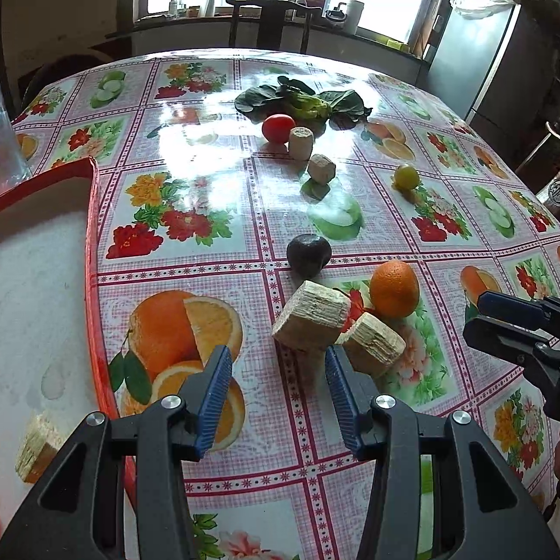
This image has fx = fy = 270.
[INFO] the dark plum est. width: 2.8cm
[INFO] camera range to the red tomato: 22.0cm
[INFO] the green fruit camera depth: 22.9cm
